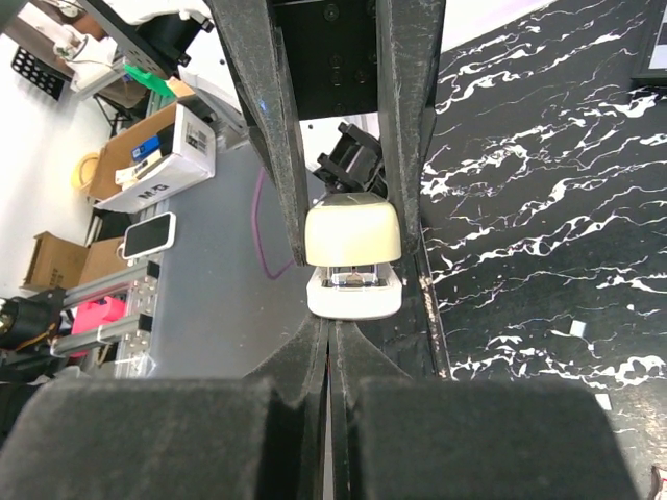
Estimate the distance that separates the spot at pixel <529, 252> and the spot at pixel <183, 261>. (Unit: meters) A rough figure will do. around 0.60 metres
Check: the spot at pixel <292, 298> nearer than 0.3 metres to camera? no
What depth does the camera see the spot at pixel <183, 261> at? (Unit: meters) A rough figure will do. around 0.78 metres
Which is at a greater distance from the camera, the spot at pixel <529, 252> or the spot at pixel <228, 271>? the spot at pixel <228, 271>
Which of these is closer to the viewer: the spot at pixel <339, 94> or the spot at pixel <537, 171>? the spot at pixel <339, 94>
